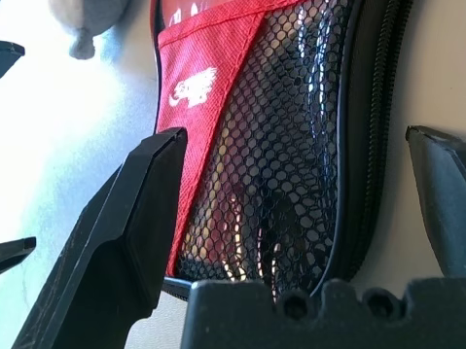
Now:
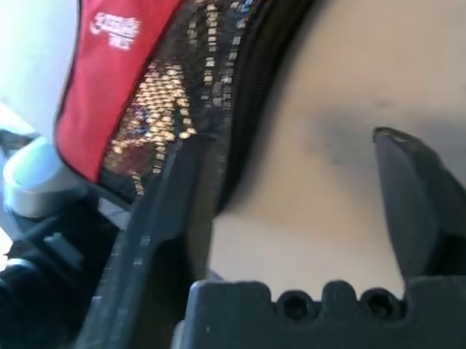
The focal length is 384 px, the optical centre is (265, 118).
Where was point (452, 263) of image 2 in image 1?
on the gripper
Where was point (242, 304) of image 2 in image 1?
on the gripper
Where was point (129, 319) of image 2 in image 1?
on the gripper
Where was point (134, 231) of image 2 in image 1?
on the gripper
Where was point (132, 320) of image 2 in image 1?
on the gripper
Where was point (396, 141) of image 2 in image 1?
on the gripper
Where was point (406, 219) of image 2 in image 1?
on the gripper
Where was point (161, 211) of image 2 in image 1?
on the gripper
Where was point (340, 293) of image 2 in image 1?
on the gripper
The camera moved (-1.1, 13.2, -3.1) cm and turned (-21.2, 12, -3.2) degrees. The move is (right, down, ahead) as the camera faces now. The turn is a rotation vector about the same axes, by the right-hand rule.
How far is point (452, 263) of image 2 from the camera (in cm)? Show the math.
Match in image 1: it moves with the camera, so can't triangulate
Depth by eye ≈ 7.9 cm
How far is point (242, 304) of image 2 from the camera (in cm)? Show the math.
Match in image 1: it moves with the camera, so can't triangulate
Depth by eye ≈ 5.9 cm
